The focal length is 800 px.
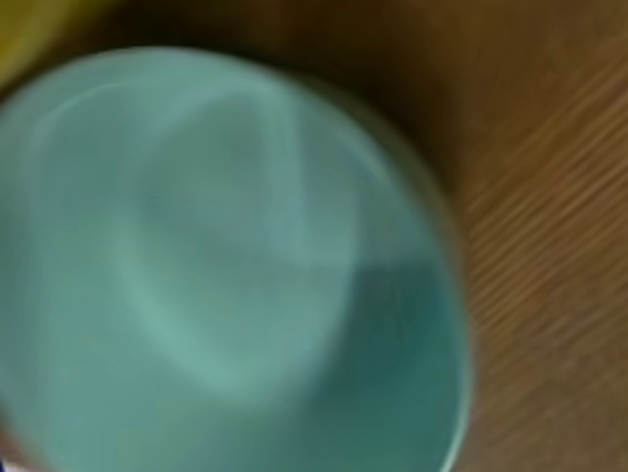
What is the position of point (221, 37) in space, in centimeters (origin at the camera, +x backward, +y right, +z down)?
(-19.7, -2.3, -5.0)

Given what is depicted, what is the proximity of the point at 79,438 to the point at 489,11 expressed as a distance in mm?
144

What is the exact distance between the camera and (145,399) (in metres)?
0.22

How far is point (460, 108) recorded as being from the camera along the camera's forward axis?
180 millimetres

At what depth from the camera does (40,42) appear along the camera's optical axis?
16.7cm

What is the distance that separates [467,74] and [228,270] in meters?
0.08

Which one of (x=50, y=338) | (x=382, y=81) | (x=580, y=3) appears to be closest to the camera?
(x=580, y=3)

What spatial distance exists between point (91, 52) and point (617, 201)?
0.14 metres

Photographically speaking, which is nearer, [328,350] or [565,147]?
[565,147]

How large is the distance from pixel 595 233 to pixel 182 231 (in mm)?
105

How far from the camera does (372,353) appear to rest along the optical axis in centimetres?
20.3

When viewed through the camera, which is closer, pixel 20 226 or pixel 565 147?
pixel 565 147

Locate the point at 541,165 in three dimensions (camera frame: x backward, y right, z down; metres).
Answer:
(-0.177, 0.052, -0.016)

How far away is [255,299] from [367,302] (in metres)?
0.04

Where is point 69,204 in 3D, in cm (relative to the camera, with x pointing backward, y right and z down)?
(-20.3, -6.0, -0.8)

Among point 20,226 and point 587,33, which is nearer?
point 587,33

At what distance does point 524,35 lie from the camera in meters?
0.17

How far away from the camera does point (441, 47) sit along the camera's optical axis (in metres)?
0.18

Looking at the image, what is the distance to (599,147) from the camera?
17.1cm

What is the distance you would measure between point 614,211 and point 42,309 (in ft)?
0.46

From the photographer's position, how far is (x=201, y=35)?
199mm

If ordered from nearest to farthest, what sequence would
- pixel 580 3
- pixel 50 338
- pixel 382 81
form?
pixel 580 3
pixel 382 81
pixel 50 338

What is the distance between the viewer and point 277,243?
0.675 ft
